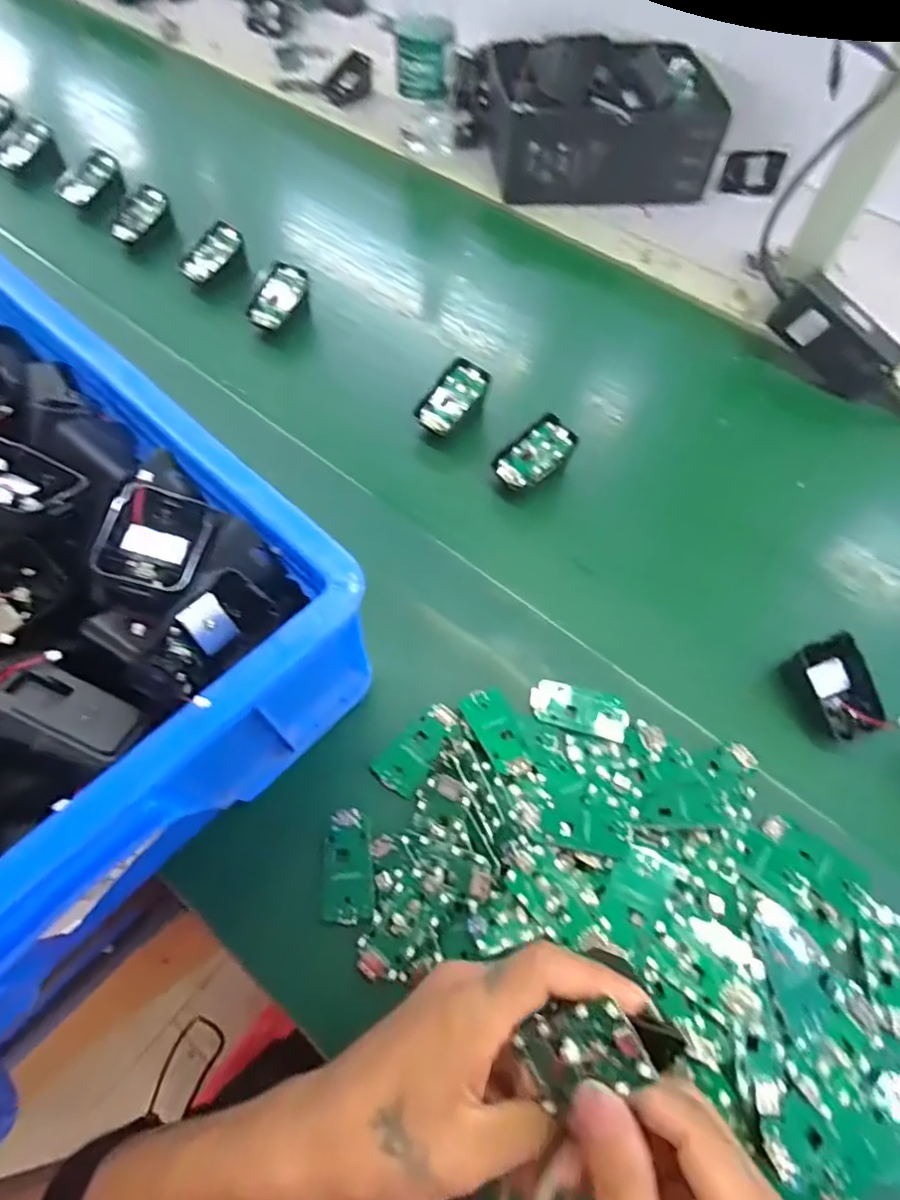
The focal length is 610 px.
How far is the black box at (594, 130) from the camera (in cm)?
70.2
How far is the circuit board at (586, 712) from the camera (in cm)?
41.6
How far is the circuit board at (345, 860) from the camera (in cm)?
37.5
